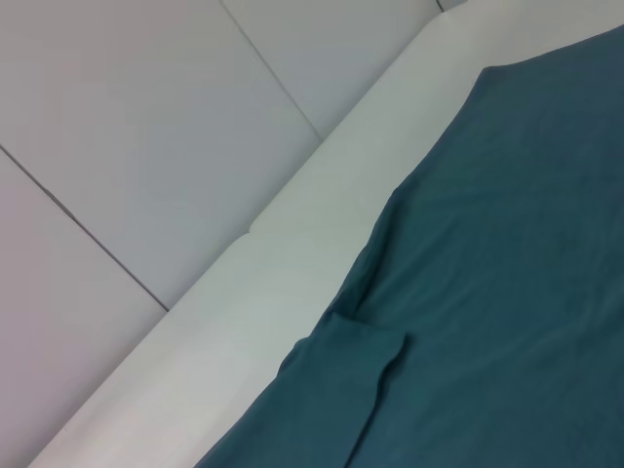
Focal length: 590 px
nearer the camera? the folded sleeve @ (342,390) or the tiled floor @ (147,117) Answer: the folded sleeve
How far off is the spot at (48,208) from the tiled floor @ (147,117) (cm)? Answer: 18.2 centimetres
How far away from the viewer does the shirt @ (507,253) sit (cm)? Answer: 45.0 centimetres
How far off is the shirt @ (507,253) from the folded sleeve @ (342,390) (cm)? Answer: 16.2 centimetres
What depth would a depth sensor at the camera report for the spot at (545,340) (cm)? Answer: 36.3 centimetres
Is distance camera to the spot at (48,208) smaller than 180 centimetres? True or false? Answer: true
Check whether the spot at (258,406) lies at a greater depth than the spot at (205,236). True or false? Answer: false
